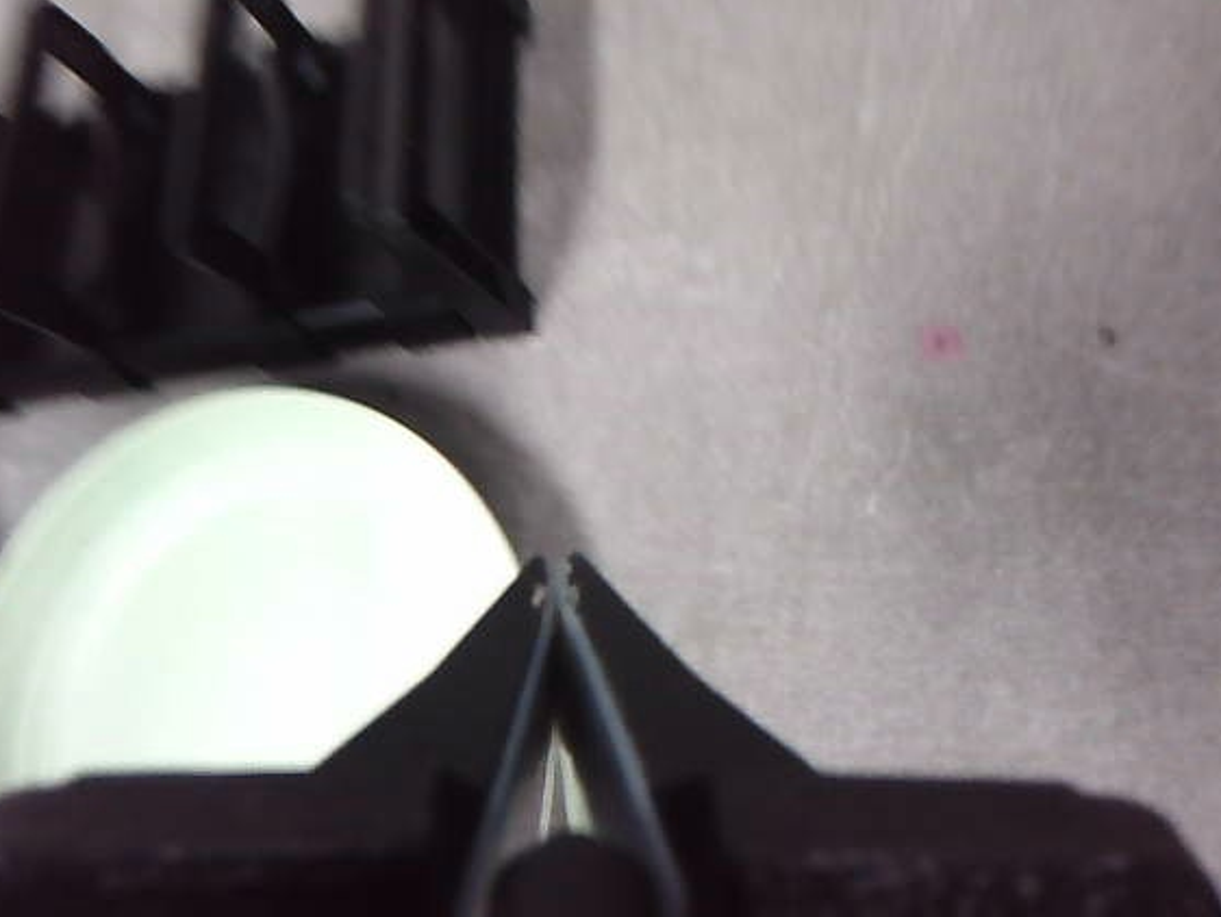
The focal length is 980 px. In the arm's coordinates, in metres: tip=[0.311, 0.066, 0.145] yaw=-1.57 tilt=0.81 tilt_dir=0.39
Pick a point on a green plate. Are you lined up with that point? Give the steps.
Green plate: at (259, 563)
Spot straight below the gripper: (753, 697)
Gap right in the picture ≈ -0.151 m
Gap up in the picture ≈ 0.041 m
Picture right, in the arm's axes = (cos(yaw), sin(yaw)) = (cos(-1.57), sin(-1.57)) = (0.001, -1.000)
Picture up, in the arm's axes = (-sin(yaw), cos(yaw)) = (1.000, 0.001)
Move = gap right × picture right + gap up × picture up = -0.151 × (0.001, -1.000) + 0.041 × (1.000, 0.001) = (0.041, 0.151) m
Target = tip + move = (0.311, 0.066) + (0.041, 0.151) = (0.352, 0.217) m
Length of the move = √(0.041² + 0.151²) = 0.156 m
Lined up (within 0.02 m)? 0.156 ≥ 0.02, so no
